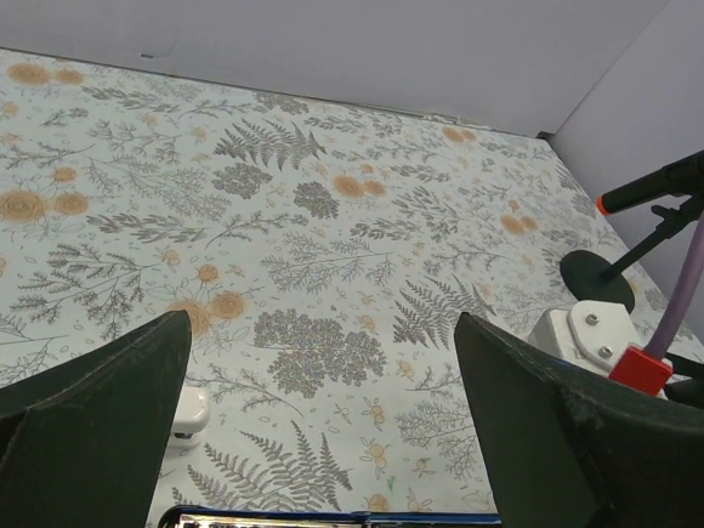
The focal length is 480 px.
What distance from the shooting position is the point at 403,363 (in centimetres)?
47.1

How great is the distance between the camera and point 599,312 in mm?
242

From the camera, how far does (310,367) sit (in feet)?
1.401

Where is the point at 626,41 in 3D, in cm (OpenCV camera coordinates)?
(48.0, -38.9, 85.1)

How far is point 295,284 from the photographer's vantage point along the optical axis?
47.8 centimetres

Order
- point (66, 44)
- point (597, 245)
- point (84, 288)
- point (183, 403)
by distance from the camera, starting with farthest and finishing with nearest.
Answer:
point (597, 245), point (66, 44), point (84, 288), point (183, 403)

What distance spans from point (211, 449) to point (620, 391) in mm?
324

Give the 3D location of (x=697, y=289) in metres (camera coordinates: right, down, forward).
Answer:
(0.540, 0.040, 0.765)

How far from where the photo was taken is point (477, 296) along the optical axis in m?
0.579

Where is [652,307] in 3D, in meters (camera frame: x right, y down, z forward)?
(0.445, 0.065, 0.722)

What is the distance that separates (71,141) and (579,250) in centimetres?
68.0

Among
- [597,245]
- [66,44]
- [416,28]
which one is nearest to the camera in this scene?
[66,44]

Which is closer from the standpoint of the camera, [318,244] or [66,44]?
[318,244]

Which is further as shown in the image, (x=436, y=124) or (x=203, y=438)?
(x=436, y=124)

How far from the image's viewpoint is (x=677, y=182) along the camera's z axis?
600mm

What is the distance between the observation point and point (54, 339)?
35.1 centimetres

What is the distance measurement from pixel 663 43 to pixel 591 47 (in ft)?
0.349

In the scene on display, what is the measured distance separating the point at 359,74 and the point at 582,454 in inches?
29.07

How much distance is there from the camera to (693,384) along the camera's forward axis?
0.878 ft

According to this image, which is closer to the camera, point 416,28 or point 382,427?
point 382,427

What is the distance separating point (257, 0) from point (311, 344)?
1.476 feet

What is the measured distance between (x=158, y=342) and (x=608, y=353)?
7.74 inches

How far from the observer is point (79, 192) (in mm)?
442
